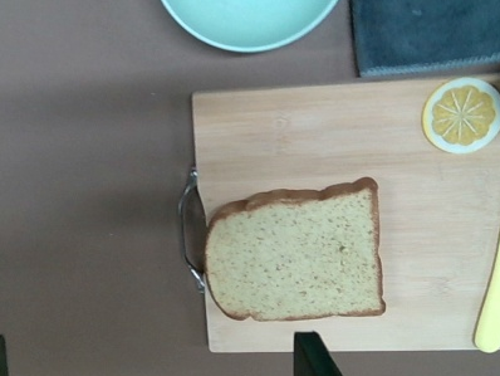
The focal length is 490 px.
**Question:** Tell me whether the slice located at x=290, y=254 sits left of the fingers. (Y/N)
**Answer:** N.

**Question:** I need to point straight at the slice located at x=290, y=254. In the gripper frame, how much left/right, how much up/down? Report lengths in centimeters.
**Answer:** 10.0 centimeters right, then 4.1 centimeters down.

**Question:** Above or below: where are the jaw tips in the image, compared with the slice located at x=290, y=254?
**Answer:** Below.

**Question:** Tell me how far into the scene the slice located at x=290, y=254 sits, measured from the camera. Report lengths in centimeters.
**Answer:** 39.5 centimeters.

